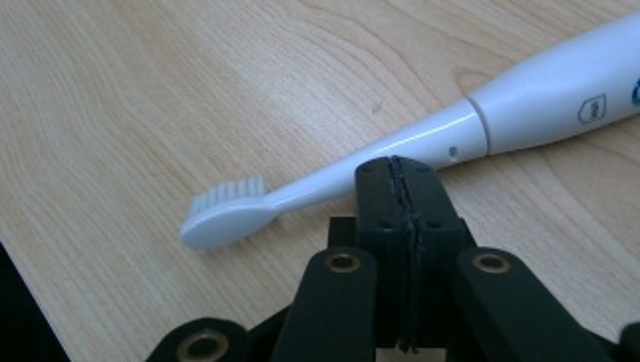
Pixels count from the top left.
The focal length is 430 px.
What's the range from the camera to point <108, 181>? Round it. Write numbers in words.
Fourteen centimetres
Is the camera more than 6 centimetres away from the electric toothbrush at pixel <573, 94>?
Yes
Please tell me the depth of point <154, 279> as seen from the camera. Round it. Write numbers in words.
Twelve centimetres
Tell me how far it is between the electric toothbrush at pixel <573, 94> and point <108, 181>. Round it. Write numbers in words.
Fourteen centimetres
